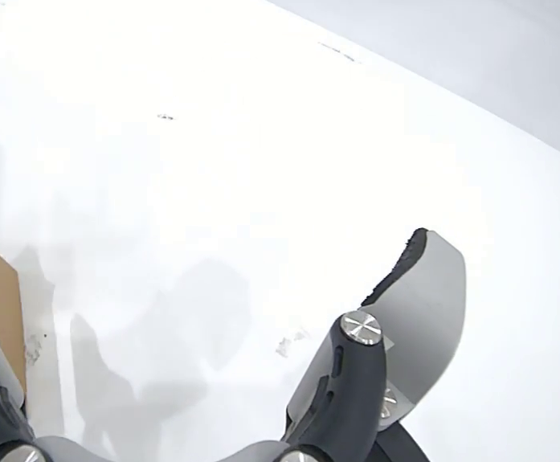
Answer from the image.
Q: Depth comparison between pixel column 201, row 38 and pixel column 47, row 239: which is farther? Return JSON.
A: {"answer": "pixel column 201, row 38"}
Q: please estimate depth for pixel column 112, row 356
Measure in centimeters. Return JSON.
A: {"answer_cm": 18.3}
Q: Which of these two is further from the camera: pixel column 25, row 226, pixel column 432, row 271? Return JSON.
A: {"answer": "pixel column 25, row 226"}
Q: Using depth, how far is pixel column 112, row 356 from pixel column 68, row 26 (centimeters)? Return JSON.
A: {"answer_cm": 24.0}
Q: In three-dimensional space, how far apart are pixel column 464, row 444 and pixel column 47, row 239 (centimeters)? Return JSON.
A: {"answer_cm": 24.6}
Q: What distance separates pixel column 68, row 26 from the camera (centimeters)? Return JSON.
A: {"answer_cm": 25.2}
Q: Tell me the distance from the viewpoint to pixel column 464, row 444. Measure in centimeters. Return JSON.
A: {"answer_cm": 21.9}
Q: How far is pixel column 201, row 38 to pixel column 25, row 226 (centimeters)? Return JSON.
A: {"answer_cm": 18.8}
